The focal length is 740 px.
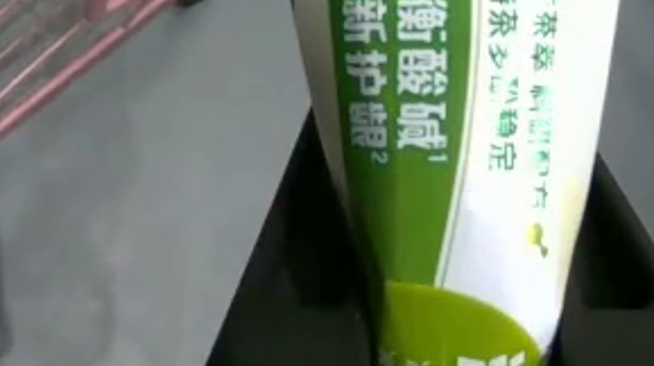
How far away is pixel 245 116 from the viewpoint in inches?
51.18

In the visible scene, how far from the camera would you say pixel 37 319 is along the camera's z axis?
1.163m

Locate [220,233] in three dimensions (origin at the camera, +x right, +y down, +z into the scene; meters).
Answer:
(-0.179, 0.086, 1.270)

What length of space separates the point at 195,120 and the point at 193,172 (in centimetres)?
8.9

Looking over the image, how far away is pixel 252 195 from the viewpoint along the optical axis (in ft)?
4.240

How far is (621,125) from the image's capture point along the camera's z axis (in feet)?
5.203

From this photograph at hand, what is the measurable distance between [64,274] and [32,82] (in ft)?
1.000

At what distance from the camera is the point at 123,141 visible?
122.5cm

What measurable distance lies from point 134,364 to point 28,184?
328mm

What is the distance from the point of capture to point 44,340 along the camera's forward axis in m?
1.165

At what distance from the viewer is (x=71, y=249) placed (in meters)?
1.186

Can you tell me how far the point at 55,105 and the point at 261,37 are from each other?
0.364 metres

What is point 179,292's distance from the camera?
124.1 centimetres

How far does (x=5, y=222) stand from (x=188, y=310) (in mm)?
314

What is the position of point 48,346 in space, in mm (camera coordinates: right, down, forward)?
(-420, 247, 1167)

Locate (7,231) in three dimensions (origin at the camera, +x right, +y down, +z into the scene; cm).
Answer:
(-48.2, 7.3, 115.6)

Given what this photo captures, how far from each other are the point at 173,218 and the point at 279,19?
400mm

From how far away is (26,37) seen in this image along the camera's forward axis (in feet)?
3.863
